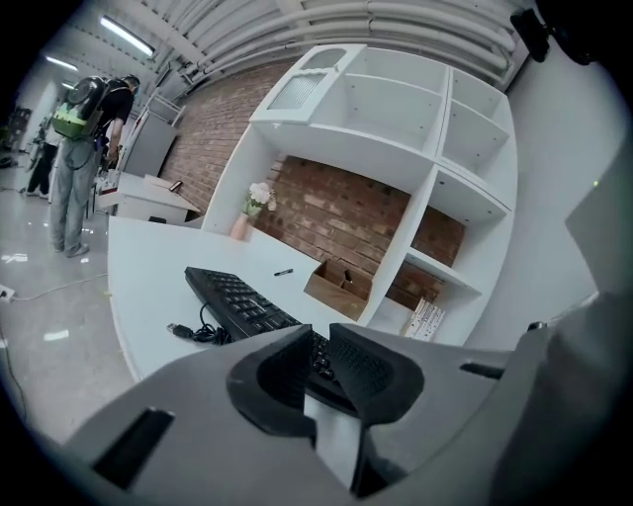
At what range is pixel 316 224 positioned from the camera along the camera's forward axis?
2.405ft

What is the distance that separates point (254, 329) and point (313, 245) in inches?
23.01

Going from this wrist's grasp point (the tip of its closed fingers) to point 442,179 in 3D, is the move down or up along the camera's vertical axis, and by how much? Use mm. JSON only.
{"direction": "up", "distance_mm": 261}

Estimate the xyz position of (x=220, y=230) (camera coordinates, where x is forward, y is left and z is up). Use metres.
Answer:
(0.636, 0.463, 0.099)

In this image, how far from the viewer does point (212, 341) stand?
0.15 meters

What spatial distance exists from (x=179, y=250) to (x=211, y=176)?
105.9cm

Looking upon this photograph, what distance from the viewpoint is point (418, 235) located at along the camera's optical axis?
595mm

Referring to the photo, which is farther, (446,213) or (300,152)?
(300,152)

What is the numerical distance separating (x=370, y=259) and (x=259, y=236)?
1.802ft

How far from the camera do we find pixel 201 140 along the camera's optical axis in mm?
1136

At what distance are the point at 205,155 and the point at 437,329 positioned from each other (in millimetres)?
1998

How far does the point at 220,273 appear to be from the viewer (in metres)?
0.28

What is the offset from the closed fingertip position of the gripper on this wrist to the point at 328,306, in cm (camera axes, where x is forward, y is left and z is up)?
(34.1, -2.7, -12.0)

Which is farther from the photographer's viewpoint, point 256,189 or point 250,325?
point 256,189

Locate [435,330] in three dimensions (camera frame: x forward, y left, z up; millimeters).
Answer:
(364, -369, -248)

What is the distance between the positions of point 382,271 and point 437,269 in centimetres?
17.5

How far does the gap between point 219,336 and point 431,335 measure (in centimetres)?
54.6

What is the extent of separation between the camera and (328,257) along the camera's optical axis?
0.71m

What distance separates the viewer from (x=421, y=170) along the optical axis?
37.4 cm

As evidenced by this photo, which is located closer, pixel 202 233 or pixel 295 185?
pixel 202 233

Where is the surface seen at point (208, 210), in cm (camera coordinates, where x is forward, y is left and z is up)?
(54.9, 46.9, 17.9)

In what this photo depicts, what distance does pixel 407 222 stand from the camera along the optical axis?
15.92 inches

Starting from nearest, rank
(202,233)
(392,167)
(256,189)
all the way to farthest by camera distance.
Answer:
(392,167) < (202,233) < (256,189)

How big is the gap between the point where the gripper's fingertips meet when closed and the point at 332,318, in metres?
0.31

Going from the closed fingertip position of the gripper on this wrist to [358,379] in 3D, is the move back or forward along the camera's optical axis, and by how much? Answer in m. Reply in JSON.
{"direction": "back", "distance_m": 0.030}

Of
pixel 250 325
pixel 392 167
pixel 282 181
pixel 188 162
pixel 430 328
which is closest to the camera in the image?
pixel 250 325

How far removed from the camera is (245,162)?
589 millimetres
